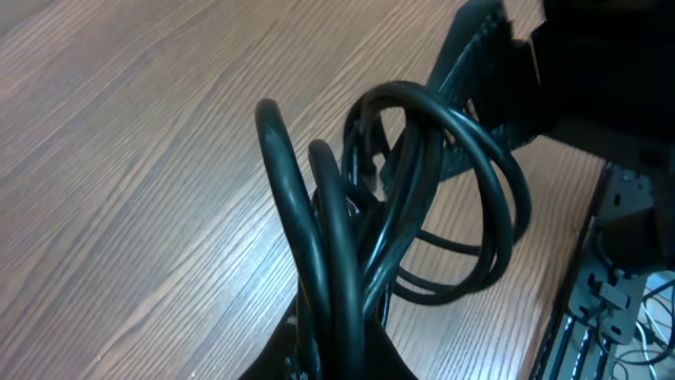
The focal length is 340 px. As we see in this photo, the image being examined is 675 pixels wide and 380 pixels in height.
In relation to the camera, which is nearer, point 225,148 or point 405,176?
point 405,176

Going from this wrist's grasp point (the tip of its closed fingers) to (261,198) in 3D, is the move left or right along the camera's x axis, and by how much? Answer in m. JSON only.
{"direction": "left", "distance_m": 0.087}

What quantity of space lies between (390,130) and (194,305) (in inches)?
11.81

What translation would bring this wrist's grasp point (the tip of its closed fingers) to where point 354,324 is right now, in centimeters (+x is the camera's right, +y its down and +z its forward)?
(0.4, -0.6, -2.5)

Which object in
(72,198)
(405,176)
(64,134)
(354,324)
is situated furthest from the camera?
(64,134)

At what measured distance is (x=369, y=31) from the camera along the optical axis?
0.495m

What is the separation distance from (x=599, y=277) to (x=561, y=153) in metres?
0.167

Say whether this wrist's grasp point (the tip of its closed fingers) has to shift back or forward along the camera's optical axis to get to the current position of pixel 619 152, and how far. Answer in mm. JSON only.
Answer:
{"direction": "forward", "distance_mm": 34}

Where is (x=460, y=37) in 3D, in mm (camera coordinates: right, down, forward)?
(45, -57, 127)

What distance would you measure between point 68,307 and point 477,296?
1.362 feet

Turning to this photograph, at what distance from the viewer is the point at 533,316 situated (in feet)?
1.214

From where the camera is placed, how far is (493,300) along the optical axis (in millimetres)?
372

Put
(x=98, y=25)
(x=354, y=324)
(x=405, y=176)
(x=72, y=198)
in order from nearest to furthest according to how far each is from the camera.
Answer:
1. (x=354, y=324)
2. (x=405, y=176)
3. (x=72, y=198)
4. (x=98, y=25)

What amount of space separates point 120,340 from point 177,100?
0.895ft

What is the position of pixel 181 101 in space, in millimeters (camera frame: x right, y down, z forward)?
(-194, -110, 423)

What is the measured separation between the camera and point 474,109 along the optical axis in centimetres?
13.8

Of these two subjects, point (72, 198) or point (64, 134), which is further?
point (64, 134)

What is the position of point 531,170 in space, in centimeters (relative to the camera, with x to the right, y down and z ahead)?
(24.6, -2.6, 43.6)

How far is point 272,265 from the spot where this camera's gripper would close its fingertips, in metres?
0.280

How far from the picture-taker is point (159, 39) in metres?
0.454

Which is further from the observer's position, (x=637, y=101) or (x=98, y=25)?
(x=98, y=25)

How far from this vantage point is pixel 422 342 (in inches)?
13.76

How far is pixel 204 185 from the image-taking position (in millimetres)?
387

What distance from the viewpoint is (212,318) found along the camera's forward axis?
338mm

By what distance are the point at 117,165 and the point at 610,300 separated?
0.553 metres

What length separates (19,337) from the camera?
31.7cm

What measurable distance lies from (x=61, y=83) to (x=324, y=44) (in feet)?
1.094
